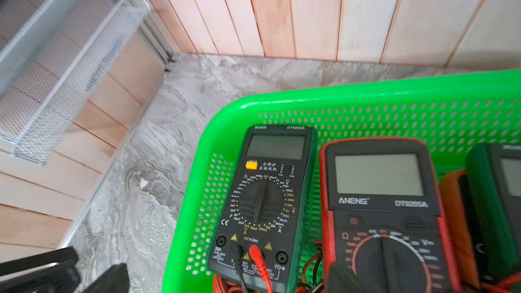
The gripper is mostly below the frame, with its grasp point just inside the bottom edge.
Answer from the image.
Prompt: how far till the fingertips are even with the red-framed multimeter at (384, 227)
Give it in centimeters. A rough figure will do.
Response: It's 7 cm.

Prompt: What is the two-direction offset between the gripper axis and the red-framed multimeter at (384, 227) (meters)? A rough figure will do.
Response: Move 0.12 m right and 0.04 m down.

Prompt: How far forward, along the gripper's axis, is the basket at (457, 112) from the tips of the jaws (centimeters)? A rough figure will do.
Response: Looks like 13 cm.

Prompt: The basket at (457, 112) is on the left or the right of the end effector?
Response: I'd say right.

